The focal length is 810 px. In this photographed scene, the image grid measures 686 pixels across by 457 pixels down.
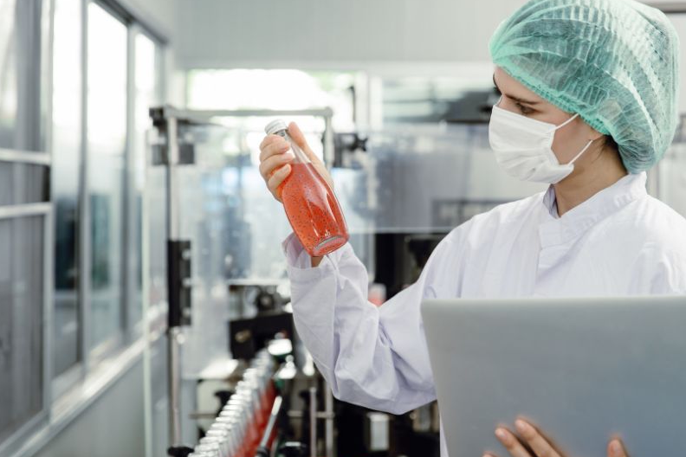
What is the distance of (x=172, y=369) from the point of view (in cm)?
216

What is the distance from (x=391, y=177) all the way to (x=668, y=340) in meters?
1.81

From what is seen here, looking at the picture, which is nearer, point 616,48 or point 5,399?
point 616,48

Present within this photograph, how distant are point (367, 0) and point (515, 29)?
3.81m

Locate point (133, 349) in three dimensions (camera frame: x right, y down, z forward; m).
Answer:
(-0.94, 0.55, 3.67)

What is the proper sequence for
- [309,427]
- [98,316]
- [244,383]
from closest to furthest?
[244,383] → [309,427] → [98,316]

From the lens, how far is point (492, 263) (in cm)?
119

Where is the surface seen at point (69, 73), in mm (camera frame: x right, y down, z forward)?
(-1002, -570, 2993)

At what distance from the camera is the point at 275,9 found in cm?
481

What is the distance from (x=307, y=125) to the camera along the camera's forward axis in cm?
230

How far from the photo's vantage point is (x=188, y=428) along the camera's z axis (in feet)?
9.91

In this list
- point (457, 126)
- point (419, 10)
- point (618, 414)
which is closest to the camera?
point (618, 414)

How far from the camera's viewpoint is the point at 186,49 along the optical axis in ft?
15.8

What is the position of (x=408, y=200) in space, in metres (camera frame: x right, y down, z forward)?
(0.21, -0.09, 2.63)

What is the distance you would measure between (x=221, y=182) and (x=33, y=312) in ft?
2.44

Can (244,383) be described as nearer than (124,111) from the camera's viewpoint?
Yes

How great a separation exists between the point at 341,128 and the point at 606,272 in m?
1.52

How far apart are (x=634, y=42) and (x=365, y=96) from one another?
3.81 metres

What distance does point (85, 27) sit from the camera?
3.13 meters

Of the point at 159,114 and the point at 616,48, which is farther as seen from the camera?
the point at 159,114

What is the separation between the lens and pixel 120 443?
3.29 m

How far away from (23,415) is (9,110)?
92cm

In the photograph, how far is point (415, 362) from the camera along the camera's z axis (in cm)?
119
